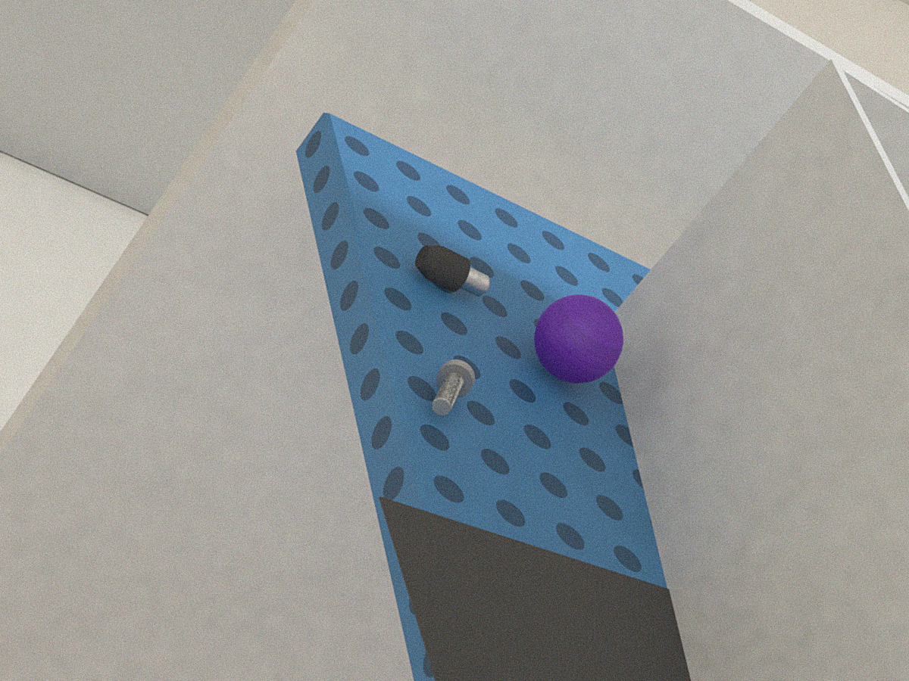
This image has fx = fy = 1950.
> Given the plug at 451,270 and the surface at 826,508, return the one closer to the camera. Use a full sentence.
Measured from the camera, the closer of the plug at 451,270 and the surface at 826,508 is the surface at 826,508.
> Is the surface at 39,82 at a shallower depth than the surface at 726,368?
no
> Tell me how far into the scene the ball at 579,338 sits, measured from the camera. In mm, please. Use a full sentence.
The ball at 579,338 has a depth from the camera of 850 millimeters.
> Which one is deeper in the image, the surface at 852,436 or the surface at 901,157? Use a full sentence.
Looking at the surface at 901,157 and the surface at 852,436, the one further back is the surface at 901,157.
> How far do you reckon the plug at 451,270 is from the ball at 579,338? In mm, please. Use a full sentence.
The distance of the plug at 451,270 from the ball at 579,338 is about 65 millimeters.
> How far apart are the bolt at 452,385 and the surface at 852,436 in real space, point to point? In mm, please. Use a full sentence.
As the crow flies, the bolt at 452,385 to the surface at 852,436 is 161 millimeters.
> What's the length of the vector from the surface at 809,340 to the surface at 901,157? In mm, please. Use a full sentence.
As the crow flies, the surface at 809,340 to the surface at 901,157 is 157 millimeters.
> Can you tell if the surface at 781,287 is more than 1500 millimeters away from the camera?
no
